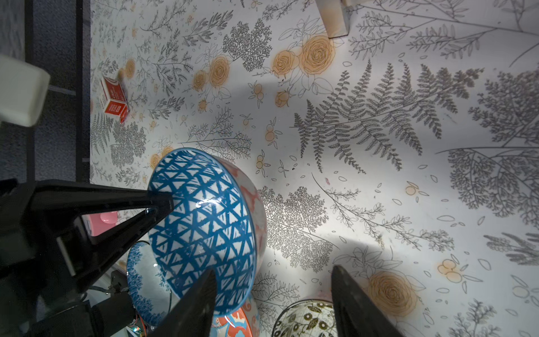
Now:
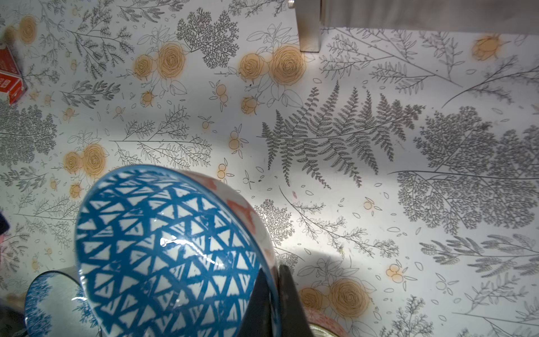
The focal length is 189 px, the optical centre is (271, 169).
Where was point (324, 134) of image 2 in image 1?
[357, 117]
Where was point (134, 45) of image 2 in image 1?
[193, 64]
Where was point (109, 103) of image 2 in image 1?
[177, 113]
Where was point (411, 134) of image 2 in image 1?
[464, 104]
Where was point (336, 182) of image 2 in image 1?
[371, 166]
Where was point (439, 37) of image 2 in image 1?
out of view
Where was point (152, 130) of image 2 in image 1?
[206, 131]
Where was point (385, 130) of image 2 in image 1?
[429, 104]
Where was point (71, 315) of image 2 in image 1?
[154, 279]
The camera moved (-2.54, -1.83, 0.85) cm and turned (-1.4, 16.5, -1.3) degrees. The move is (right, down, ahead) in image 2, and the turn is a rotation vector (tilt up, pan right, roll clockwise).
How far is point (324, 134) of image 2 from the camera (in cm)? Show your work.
Match in image 1: (357, 117)
Lens distortion: small
Corrected for the turn = (357, 117) rotated by (1.4, -16.5, 1.3) degrees = (299, 118)
Parallax in x = 299 − 324 = -25 px
Pixels from centre = 299 − 271 = 28 px
Depth = (focal length × move right − pixels from centre × move ahead) ÷ parallax = (189 × (-2.54) − 28 × 0.85) ÷ (-25) = (-480.06 − 23.8) ÷ (-25) = -503.86 ÷ (-25) = 20.2 cm
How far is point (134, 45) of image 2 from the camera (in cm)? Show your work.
Match in image 1: (193, 64)
Lens distortion: small, but non-square pixels can throw off triangulation
Depth ≈ 24.4 cm
